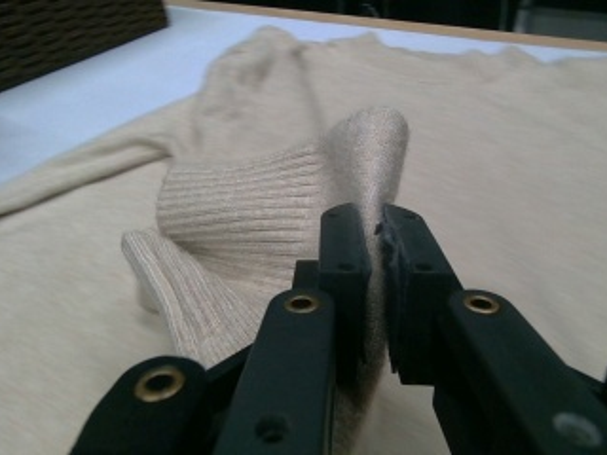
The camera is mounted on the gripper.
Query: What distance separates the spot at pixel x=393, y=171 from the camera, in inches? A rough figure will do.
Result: about 5 inches
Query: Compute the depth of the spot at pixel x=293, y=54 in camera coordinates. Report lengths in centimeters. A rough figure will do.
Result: about 39 centimeters
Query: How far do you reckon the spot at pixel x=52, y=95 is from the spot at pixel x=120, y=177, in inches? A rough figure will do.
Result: about 8 inches
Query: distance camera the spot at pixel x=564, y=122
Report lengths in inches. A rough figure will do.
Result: about 11 inches
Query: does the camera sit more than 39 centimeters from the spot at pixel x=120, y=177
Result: nope
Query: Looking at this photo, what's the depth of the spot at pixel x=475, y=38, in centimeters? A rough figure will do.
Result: about 43 centimeters
